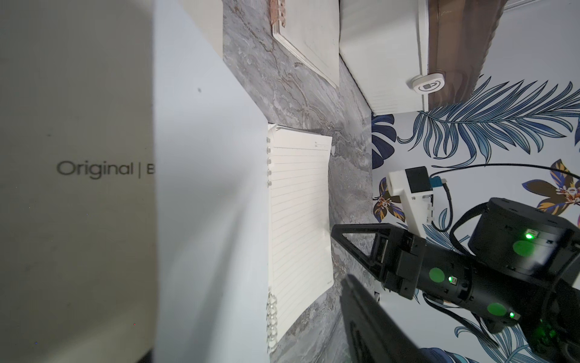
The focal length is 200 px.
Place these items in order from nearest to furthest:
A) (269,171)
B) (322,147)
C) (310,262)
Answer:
(269,171) < (310,262) < (322,147)

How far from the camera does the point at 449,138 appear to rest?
54.6cm

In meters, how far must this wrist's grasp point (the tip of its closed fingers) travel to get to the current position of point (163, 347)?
0.09

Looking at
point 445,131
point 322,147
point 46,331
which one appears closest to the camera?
point 46,331

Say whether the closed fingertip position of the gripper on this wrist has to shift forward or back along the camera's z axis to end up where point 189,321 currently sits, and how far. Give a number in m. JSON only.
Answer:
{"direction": "forward", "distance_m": 0.040}

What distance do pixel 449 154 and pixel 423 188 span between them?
370 millimetres

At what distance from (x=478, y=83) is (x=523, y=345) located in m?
0.58

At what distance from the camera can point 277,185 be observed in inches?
8.53

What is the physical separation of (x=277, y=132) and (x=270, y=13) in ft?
0.38

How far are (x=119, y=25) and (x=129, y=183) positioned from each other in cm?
7.7

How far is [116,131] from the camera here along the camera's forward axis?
0.339ft

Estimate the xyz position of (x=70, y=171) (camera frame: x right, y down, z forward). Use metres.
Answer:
(-0.096, 0.000, 0.090)

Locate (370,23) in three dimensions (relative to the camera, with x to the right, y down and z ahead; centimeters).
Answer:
(13.7, -22.6, 32.9)

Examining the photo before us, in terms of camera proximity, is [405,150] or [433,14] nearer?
[433,14]

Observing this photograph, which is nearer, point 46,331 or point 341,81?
point 46,331

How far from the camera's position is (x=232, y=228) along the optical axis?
0.17 meters

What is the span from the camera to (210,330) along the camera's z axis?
66mm

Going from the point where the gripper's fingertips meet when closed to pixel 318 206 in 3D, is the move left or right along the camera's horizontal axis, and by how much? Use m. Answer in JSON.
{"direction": "right", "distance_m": 0.048}

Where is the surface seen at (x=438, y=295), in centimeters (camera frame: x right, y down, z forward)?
(18.8, 14.2, 25.0)

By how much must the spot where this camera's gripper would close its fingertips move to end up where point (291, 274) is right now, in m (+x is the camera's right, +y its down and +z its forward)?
(0.006, 0.062, 0.142)

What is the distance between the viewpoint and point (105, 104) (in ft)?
0.33

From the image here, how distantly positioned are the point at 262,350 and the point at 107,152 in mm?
204

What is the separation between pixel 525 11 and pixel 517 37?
0.06 metres

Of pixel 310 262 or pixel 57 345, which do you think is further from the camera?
pixel 310 262

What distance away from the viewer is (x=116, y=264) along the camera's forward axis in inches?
4.06

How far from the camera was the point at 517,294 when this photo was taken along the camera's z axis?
0.723 ft

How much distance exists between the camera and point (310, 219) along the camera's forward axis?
10.85 inches
